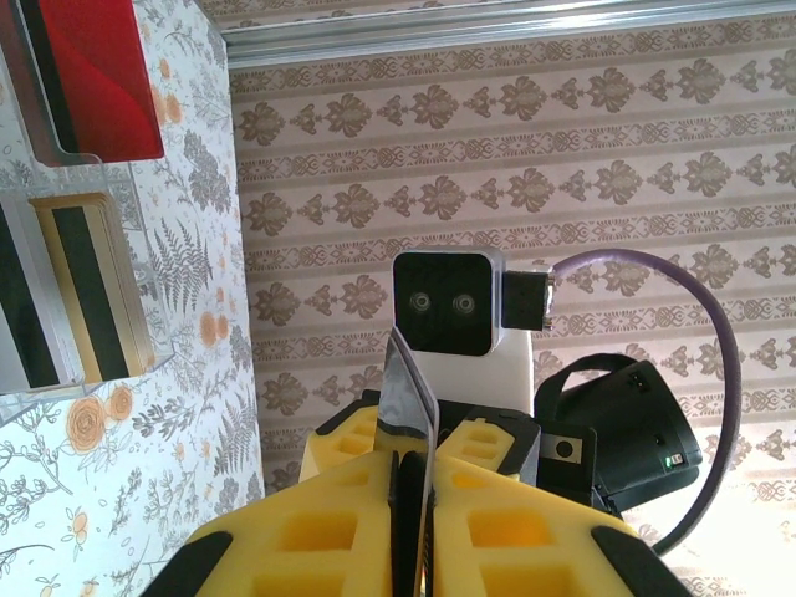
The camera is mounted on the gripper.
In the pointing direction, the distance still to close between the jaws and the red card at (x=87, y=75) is 7.1 in.
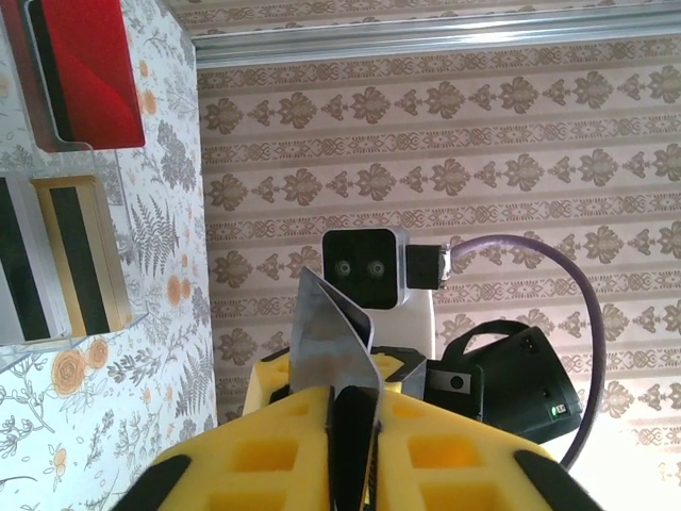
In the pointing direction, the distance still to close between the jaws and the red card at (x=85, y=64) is 7.2 in.
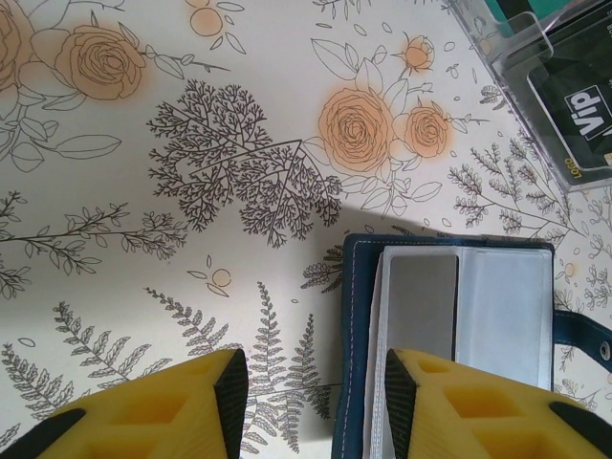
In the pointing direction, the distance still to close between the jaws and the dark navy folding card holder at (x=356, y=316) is 2.1 in.
